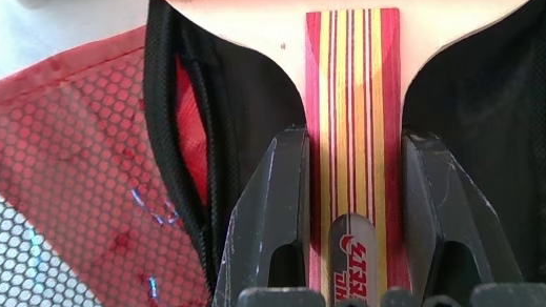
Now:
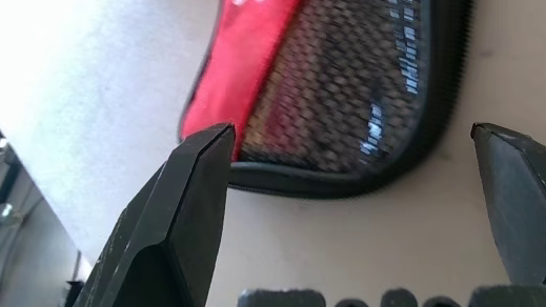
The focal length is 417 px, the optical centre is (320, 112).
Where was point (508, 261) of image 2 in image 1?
on the gripper
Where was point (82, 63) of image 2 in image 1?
out of view
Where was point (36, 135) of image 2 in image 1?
out of view
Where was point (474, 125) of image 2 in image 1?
out of view
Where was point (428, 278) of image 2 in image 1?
out of view
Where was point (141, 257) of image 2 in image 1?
on the gripper
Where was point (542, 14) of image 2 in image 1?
out of view
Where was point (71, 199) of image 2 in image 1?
out of view
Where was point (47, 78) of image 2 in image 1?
out of view
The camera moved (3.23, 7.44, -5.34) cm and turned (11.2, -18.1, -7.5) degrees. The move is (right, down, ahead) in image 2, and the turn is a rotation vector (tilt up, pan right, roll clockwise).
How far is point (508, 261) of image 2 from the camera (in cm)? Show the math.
Same point in image 1: it moves with the camera, so can't triangulate
Estimated depth ≈ 9.8 cm
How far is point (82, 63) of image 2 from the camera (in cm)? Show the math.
Same point in image 1: out of view, so can't triangulate
Estimated depth ≈ 32.9 cm
